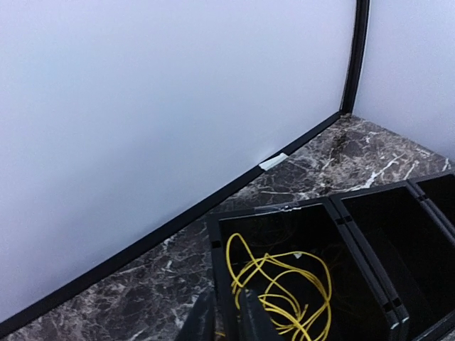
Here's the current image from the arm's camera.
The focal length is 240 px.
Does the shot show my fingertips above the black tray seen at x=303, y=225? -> no
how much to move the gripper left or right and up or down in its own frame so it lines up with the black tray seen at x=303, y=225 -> 7.9 cm right, 5.5 cm down
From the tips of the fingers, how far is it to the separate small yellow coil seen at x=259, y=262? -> 16.0 cm
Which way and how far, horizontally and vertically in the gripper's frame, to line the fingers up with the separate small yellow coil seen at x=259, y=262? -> 3.7 cm right, 9.9 cm down
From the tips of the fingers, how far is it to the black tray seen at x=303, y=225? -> 15.9 cm
